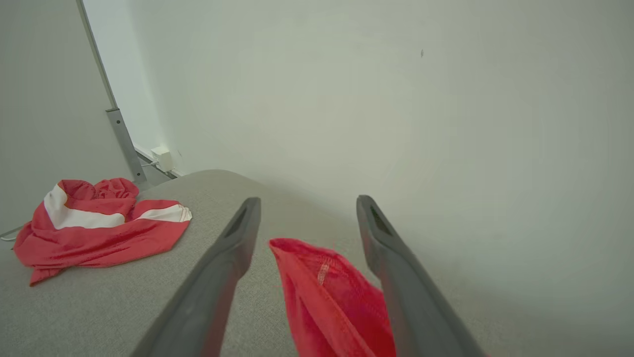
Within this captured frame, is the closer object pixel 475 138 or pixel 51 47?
pixel 475 138

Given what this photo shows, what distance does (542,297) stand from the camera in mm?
379

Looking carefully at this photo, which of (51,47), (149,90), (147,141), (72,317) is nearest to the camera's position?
(72,317)

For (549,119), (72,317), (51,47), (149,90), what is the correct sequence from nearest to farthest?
(72,317) < (549,119) < (51,47) < (149,90)

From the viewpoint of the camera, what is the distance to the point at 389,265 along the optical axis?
0.079 meters

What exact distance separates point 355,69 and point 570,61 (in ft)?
0.921

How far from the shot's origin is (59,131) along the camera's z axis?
71.8cm

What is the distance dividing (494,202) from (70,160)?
1158 mm

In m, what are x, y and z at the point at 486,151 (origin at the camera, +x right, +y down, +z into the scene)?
(0.244, -0.066, 0.350)

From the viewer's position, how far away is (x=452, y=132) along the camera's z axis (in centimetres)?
36.6

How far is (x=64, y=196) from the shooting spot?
1.188ft

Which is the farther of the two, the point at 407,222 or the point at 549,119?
the point at 407,222

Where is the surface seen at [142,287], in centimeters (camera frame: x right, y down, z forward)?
(-21.2, 10.8, 28.5)

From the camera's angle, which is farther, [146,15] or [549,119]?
[146,15]

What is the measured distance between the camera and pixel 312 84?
0.481 meters

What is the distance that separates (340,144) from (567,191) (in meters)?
0.354

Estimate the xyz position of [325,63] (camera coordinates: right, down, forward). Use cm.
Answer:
(1.2, -24.5, 44.6)

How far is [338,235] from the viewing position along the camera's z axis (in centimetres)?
36.0

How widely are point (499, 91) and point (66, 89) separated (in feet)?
3.622

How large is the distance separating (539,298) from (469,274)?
104mm

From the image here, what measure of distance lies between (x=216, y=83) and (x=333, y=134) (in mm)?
393

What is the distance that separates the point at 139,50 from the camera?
2.817ft

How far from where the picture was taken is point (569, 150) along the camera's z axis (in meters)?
0.293
